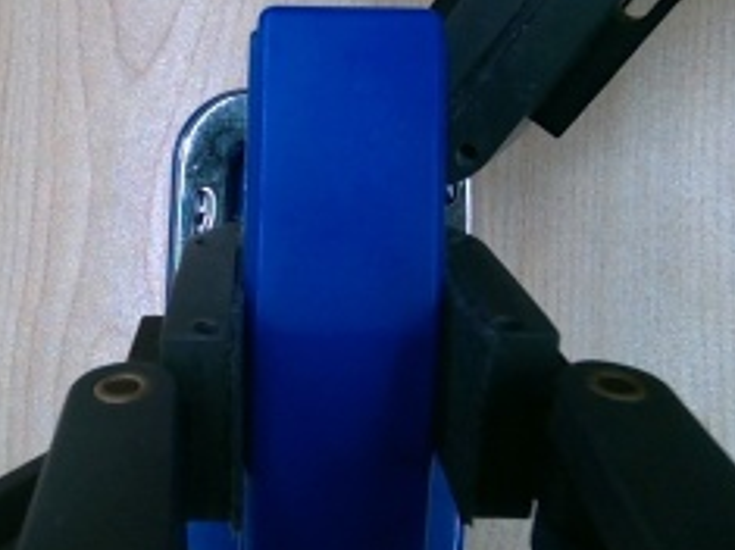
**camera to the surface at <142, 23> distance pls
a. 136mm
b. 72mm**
a

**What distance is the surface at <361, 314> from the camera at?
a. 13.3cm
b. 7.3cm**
b

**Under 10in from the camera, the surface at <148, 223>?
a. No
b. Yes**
b

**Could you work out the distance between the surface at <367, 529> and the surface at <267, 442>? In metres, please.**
0.014m

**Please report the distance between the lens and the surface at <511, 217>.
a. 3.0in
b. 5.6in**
b

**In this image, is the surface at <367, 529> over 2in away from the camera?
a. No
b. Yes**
b

